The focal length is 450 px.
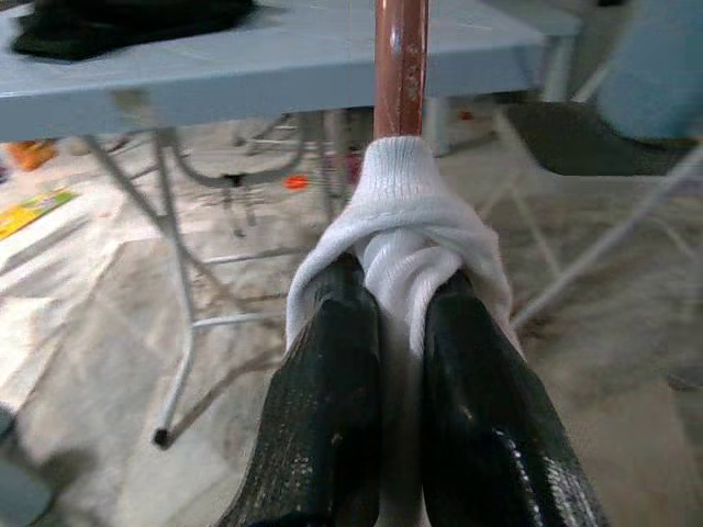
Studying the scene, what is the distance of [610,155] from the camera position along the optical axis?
853 mm

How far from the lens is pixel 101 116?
40.4 cm

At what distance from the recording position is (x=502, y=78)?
421 millimetres

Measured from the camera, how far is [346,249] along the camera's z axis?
8.1 centimetres

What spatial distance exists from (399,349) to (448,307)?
1.0 centimetres

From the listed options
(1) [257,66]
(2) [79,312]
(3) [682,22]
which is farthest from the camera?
(2) [79,312]

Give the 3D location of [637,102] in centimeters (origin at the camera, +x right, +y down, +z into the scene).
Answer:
(55.6, -30.4, 86.4)

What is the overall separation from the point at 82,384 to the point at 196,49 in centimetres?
89.5

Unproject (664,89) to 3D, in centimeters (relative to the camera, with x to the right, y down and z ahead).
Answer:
(57.5, -31.3, 82.0)

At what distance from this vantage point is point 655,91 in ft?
2.735

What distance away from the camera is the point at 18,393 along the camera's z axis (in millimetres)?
1037

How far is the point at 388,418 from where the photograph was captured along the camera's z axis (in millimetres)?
70

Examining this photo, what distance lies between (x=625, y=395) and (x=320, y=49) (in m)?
0.874

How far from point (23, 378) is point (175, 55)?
0.995 meters

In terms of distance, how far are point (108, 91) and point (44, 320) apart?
1.065 m

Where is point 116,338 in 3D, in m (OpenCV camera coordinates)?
(-0.593, 0.201, 1.133)

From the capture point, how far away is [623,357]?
0.949 meters

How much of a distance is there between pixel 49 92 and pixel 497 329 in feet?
1.505

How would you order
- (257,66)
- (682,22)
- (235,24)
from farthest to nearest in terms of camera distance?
(682,22) > (235,24) > (257,66)

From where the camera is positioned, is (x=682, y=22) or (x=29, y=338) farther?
(x=29, y=338)

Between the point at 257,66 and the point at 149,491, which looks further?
the point at 149,491

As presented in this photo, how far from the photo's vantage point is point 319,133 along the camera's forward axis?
88.7 centimetres
